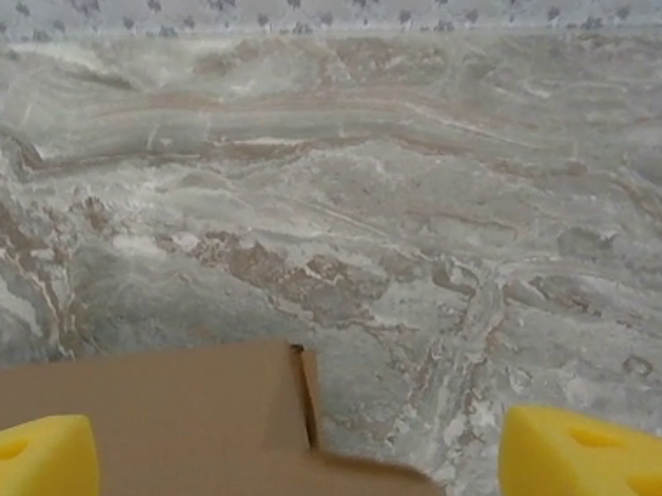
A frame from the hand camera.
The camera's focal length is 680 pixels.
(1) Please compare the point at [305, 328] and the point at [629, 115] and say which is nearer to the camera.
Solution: the point at [305, 328]
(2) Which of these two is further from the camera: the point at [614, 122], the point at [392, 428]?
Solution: the point at [614, 122]
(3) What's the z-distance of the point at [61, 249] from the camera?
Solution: 43.0 centimeters
